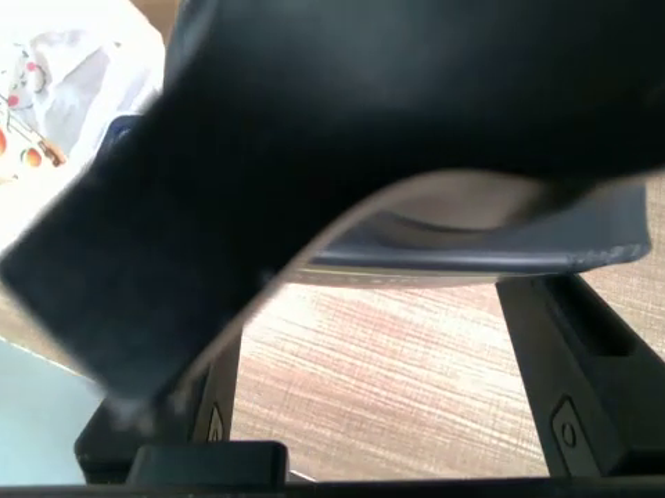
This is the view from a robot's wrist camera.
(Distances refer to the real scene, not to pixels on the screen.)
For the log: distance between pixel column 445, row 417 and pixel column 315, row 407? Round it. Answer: 8 cm
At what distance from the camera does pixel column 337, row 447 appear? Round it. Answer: 28 cm
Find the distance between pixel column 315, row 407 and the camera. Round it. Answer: 29 cm
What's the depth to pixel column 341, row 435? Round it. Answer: 28 cm
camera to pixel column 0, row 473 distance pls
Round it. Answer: 98 cm
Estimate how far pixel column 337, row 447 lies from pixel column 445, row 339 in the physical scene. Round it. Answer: 10 cm
